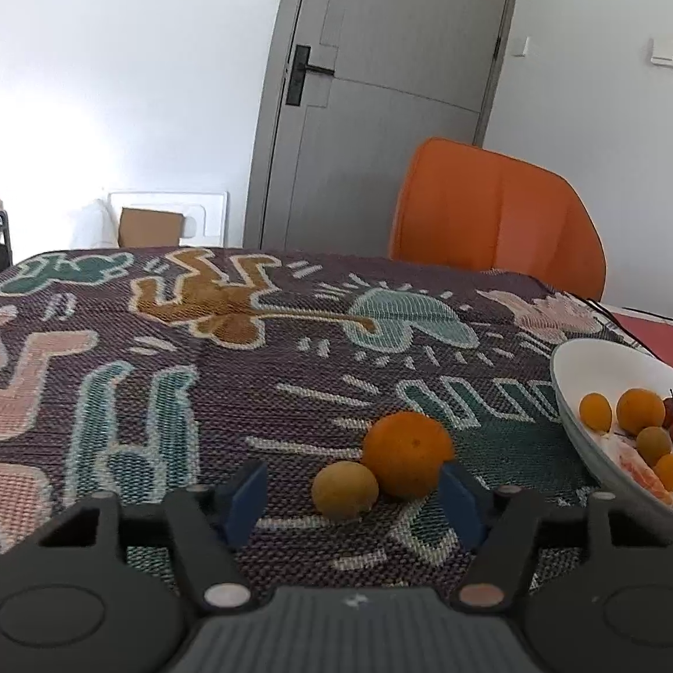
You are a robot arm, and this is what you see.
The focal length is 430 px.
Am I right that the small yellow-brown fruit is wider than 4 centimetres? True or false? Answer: False
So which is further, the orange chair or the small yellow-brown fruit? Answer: The orange chair
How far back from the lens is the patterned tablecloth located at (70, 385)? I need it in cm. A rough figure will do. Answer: 21 centimetres
